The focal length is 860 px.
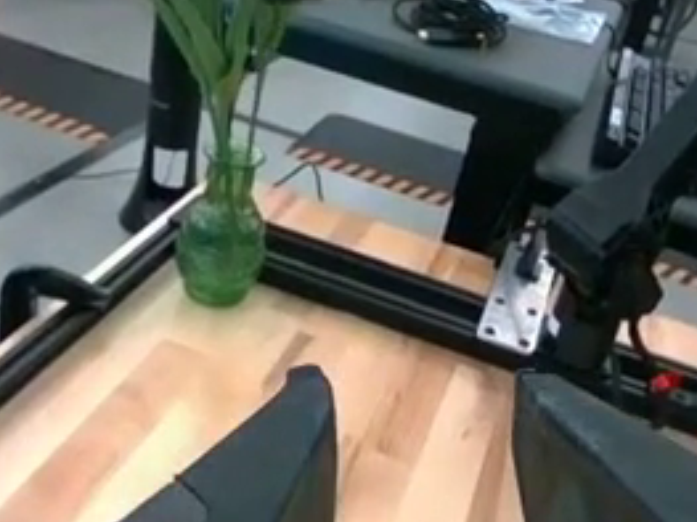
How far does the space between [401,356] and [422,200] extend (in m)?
2.231

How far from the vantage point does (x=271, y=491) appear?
0.072 meters

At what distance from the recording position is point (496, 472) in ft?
2.033

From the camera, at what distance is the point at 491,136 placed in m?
0.994

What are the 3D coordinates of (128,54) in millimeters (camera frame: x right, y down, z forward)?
(-925, -870, 3608)

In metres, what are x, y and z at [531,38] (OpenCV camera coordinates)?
(0.239, -0.292, 1.121)

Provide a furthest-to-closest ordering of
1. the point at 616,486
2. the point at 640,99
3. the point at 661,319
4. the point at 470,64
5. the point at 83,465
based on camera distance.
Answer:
the point at 640,99
the point at 470,64
the point at 661,319
the point at 83,465
the point at 616,486

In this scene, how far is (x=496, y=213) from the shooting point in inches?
40.30

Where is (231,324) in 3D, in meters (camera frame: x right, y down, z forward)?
(-0.096, 0.052, 0.712)

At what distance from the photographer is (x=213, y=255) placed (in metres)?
0.703

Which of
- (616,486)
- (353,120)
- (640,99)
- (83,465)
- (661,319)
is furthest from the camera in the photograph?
(353,120)

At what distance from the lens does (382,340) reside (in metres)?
0.734

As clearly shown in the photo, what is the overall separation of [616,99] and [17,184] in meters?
1.948

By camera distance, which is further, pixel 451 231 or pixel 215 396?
pixel 451 231

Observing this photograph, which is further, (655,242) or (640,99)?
(640,99)

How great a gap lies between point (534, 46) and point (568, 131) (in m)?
0.141

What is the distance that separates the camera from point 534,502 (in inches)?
3.77

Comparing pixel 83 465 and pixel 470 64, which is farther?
pixel 470 64

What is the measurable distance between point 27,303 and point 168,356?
0.115m

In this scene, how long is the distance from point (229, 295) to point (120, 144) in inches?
90.88

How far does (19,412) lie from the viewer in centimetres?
57.8

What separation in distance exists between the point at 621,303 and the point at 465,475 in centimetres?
19.6

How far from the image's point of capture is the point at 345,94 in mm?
3603
